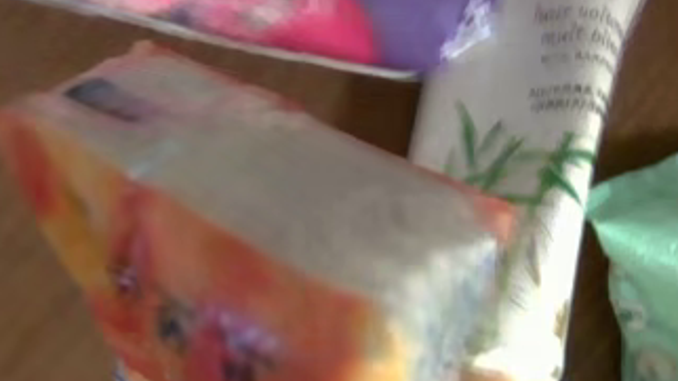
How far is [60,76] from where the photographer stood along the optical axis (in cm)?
18.5

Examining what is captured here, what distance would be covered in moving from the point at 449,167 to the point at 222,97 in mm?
102

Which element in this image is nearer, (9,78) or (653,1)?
(9,78)

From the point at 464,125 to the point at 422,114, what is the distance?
1.6 centimetres

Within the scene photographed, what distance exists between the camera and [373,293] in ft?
0.21

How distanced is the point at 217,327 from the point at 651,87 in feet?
0.68

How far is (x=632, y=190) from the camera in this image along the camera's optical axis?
0.22m

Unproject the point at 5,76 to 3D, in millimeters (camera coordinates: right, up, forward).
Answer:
(-90, 31, 182)

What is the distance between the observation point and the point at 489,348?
164mm

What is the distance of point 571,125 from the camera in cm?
17.6

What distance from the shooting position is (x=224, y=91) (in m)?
0.10

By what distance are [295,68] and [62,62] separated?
6.5cm

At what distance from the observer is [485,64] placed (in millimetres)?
181

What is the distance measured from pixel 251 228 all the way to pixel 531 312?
11.6cm

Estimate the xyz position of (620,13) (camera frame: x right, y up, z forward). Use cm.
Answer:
(7.3, 4.6, 18.5)

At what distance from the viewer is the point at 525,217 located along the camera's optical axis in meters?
0.17

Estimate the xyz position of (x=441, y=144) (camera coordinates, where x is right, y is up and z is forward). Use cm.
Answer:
(2.7, 1.2, 18.7)

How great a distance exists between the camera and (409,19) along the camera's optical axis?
0.525 feet
